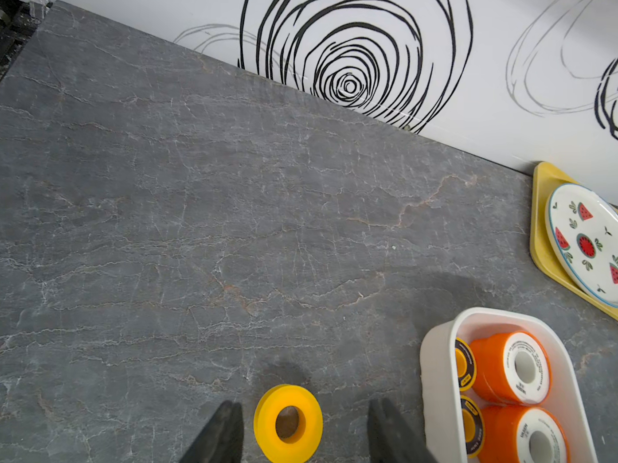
### Give me the side offset to the orange spool at <525, 457>, measured from the fingertips. [cm] A rough figure will do. Answer in JSON. Use signs: + is right.
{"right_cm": 21}

### How far ahead of the fingertips is the yellow spool at <288, 452>, measured along the gripper's pointing direction? [cm] A rough figure will do. Answer in JSON.
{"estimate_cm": 8}

### Looking at this wrist-camera photo, should the end effector go up or down to be pointed right at the orange spool at <525, 457>? Answer in JSON.
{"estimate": "down"}

